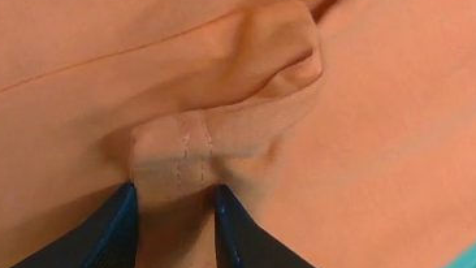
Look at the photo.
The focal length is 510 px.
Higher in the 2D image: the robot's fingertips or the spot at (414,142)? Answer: The spot at (414,142).
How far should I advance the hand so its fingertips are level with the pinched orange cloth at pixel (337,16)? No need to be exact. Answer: 0.05 meters.
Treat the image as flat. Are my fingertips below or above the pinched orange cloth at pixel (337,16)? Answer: Below.
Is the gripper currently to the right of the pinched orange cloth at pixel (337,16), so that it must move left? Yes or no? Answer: No.
